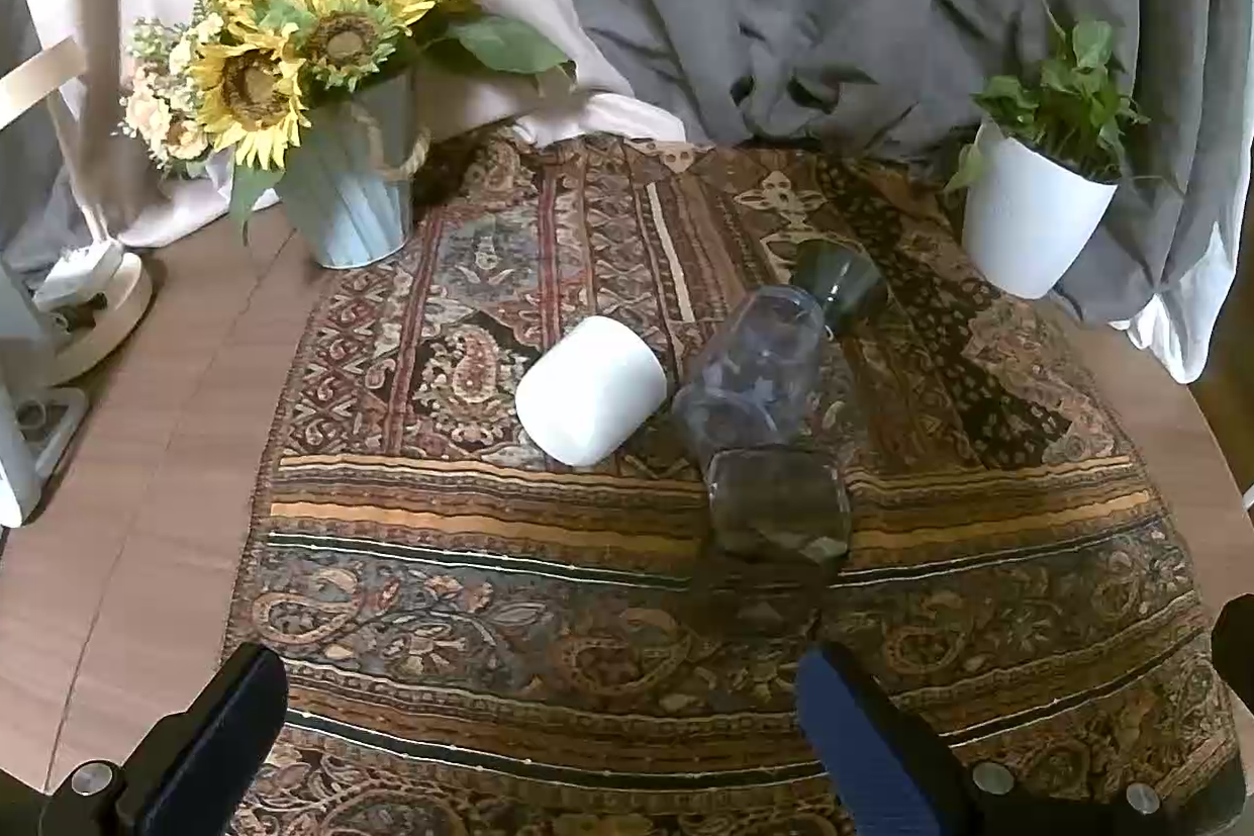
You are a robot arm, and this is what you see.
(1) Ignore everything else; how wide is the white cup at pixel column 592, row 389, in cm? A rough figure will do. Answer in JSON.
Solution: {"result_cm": 8}
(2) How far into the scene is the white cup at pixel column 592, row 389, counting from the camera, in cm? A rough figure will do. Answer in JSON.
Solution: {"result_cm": 33}
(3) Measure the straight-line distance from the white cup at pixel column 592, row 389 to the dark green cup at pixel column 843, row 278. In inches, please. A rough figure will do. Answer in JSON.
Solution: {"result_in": 8}
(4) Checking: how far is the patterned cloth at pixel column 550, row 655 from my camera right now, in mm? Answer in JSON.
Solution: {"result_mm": 296}
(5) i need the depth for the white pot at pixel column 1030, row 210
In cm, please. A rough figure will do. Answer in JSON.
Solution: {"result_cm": 37}
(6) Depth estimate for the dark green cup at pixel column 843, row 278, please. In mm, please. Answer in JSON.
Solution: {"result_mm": 378}
